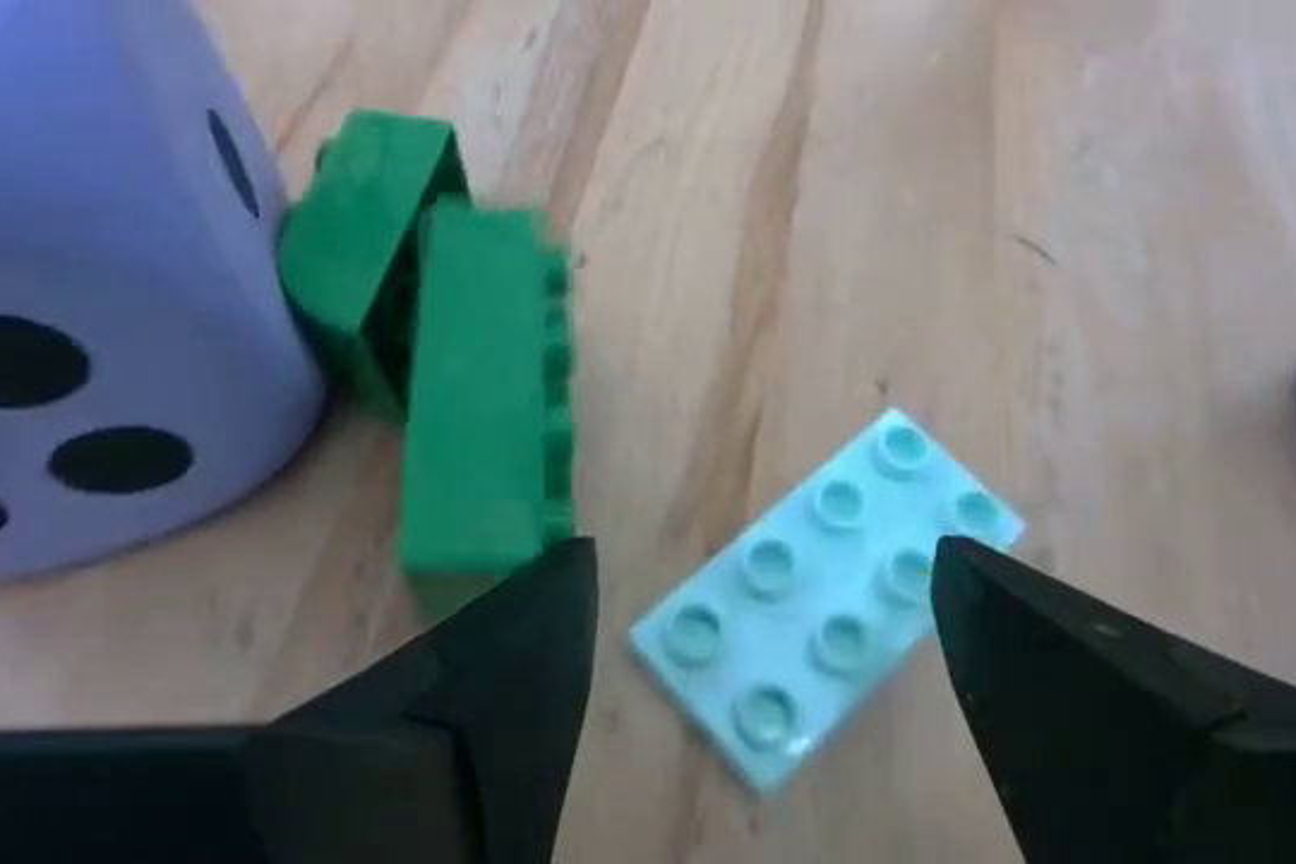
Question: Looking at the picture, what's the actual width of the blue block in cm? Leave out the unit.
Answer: 3.2

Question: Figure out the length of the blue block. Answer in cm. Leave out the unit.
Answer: 6.6

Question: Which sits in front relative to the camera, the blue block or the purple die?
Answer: purple die

